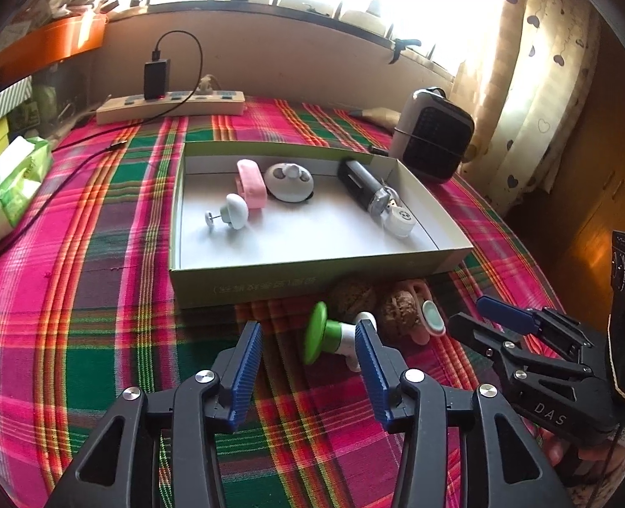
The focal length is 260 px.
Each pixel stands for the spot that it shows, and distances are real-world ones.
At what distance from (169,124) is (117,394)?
347 mm

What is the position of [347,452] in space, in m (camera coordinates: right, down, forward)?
(0.019, 0.104, 0.104)

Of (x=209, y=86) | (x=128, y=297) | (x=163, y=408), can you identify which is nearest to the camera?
(x=163, y=408)

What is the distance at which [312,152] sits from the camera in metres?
0.247

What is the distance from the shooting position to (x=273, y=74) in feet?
1.495

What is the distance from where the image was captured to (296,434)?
0.106 meters

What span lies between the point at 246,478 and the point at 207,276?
0.103m

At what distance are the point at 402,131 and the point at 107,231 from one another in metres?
0.363

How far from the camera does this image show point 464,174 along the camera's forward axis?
1.619 ft

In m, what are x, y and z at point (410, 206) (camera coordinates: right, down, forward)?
(0.113, -0.055, 0.277)

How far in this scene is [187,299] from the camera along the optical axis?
0.127m

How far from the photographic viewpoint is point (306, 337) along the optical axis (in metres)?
0.135

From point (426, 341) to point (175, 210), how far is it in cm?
18.8

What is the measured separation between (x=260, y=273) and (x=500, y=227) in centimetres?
44.0

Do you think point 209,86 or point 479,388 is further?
point 209,86

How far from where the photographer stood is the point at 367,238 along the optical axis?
0.729ft

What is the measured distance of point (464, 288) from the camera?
0.720 feet

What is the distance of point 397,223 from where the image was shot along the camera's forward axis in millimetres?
226

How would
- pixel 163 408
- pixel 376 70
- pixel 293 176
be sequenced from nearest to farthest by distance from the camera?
pixel 163 408
pixel 293 176
pixel 376 70

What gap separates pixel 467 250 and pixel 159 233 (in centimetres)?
25.8

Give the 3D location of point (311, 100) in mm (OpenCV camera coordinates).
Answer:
(-1, -359, 521)

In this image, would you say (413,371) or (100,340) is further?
(100,340)
